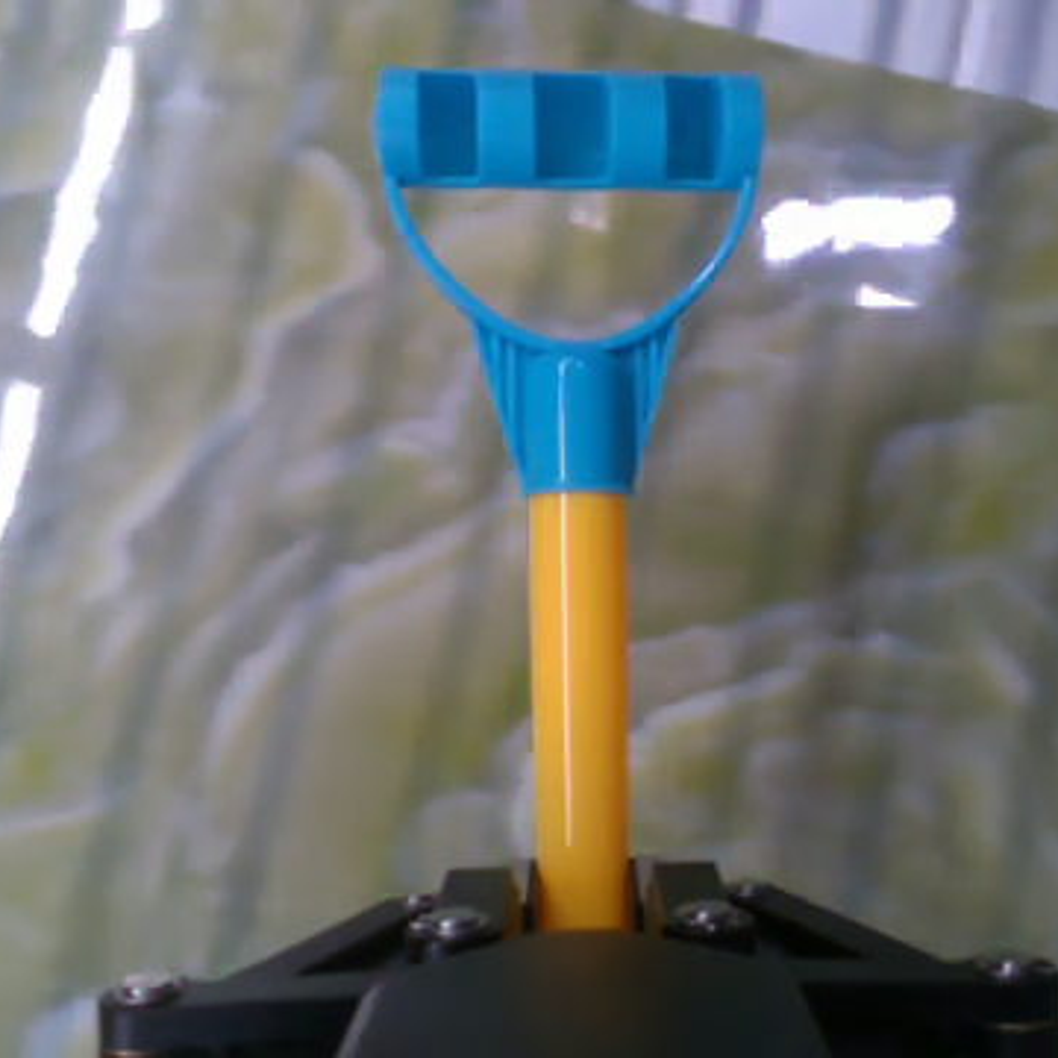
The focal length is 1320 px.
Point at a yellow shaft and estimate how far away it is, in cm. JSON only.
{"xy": [580, 518], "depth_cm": 15.9}
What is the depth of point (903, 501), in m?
0.369
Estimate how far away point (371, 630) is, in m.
0.366
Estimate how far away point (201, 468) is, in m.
0.370
